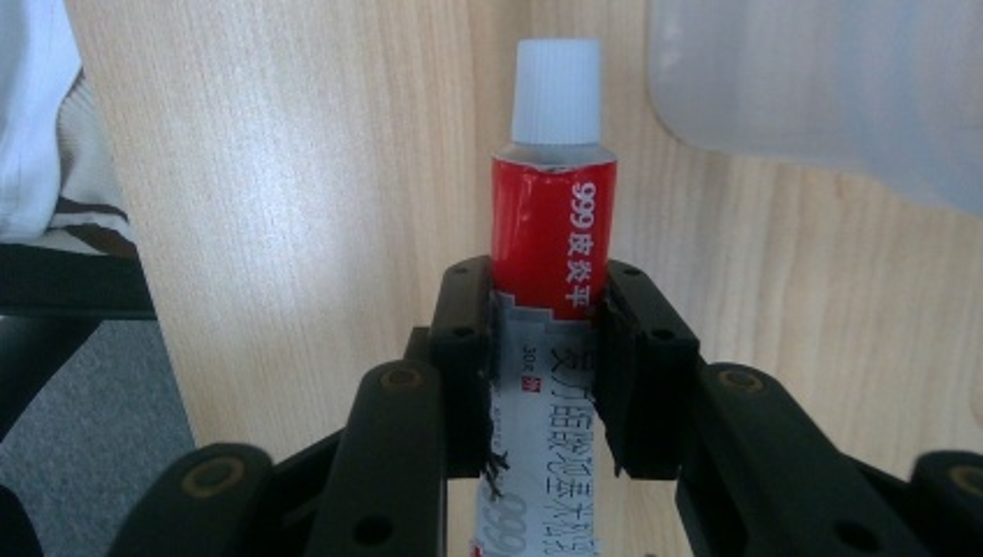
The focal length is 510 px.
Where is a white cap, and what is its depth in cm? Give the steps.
Position in the image: (557, 73)
Opposite edges: (556, 40), (556, 142)
Size in the image = 142 − 40 = 102 px
Real size ≈ 1.6 cm
Depth = focal length × real size / size in the image = 510 × 1.6 / 102 = 8.0 cm
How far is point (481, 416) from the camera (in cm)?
7.9
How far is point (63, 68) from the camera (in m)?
0.194
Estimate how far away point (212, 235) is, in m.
0.169
